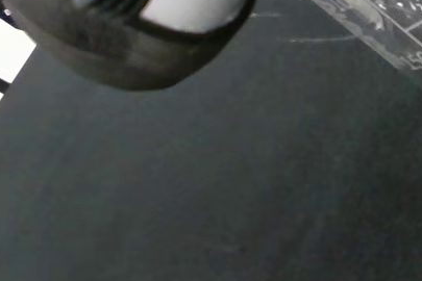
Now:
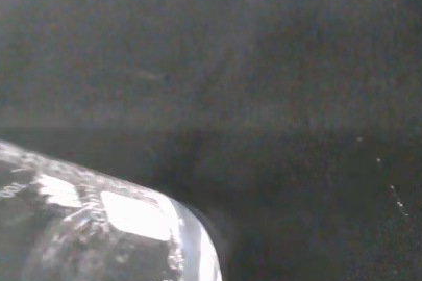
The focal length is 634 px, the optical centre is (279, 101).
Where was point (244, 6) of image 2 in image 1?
[329, 167]
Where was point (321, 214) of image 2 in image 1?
out of view
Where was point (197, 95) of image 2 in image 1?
[271, 268]
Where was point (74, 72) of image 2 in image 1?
[157, 247]
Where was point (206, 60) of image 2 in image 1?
[285, 228]
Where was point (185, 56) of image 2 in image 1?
[265, 225]
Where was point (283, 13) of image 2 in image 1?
[371, 170]
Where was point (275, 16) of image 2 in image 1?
[361, 174]
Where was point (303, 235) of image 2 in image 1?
out of view
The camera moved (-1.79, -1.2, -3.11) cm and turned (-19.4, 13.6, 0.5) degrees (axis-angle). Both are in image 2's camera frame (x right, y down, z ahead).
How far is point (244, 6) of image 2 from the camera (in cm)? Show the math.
In image 1: (329, 167)
Lens distortion: small
Corrected for the turn = (329, 167) rotated by (19.4, -13.6, -0.5) degrees = (175, -52)
Disparity in x = 175 − 244 = -69 px
Pixels from centre = 175 − 279 = -104 px
Depth = (focal length × move right − pixels from centre × move ahead) / disparity = (634 × (-1.79) − (-104) × (-3.11)) / (-69) = (-1134.86 − 323.44) / (-69) = -1458.3 / (-69) = 21.1 cm
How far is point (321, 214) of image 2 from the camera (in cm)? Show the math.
In image 1: out of view, so can't triangulate
Estimated depth ≈ 16.9 cm
